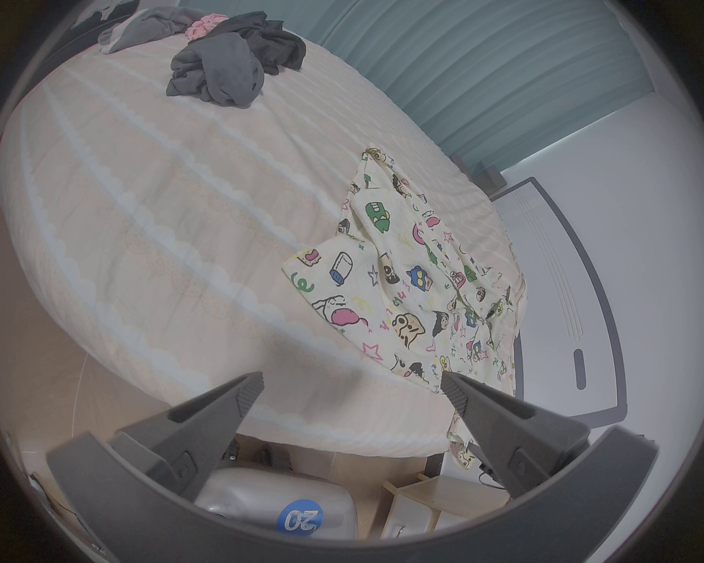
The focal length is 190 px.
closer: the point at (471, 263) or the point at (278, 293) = point at (278, 293)
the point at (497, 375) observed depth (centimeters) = 35
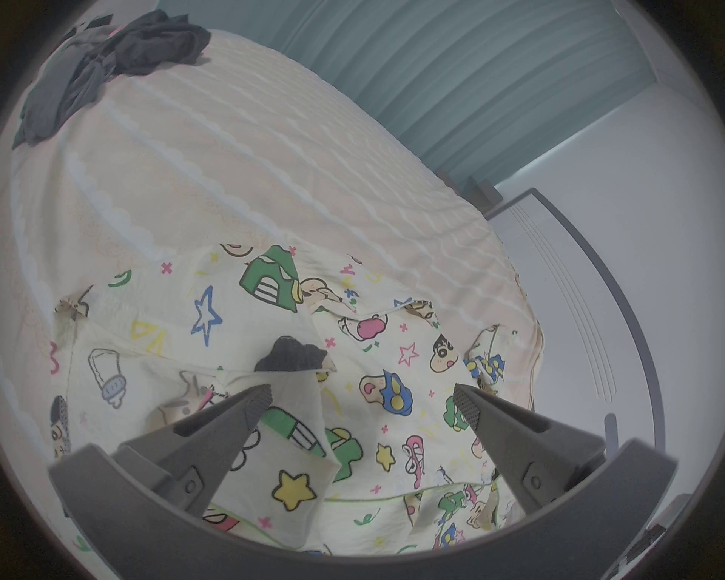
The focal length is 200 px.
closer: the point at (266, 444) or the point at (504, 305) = point at (266, 444)
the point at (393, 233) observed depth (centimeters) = 30
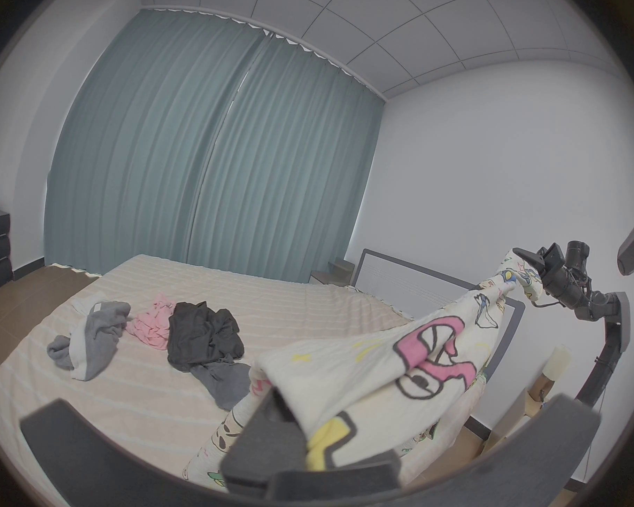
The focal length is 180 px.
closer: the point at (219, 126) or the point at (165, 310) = point at (165, 310)
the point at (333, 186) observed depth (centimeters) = 192
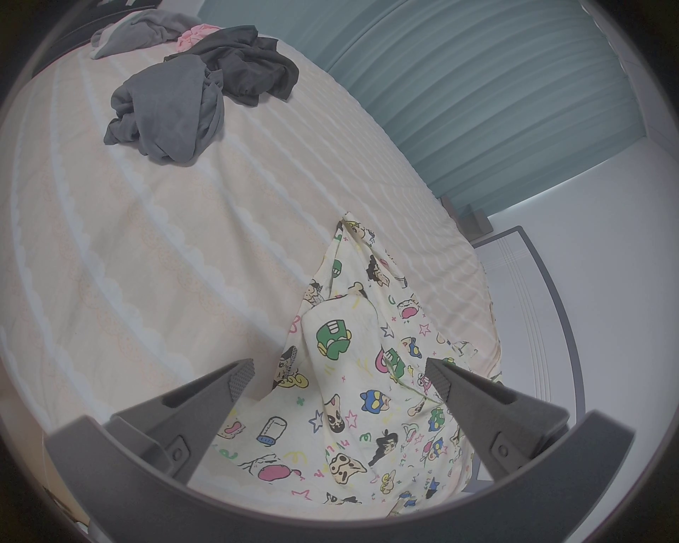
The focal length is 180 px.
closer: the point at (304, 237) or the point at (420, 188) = point at (304, 237)
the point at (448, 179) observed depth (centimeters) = 125
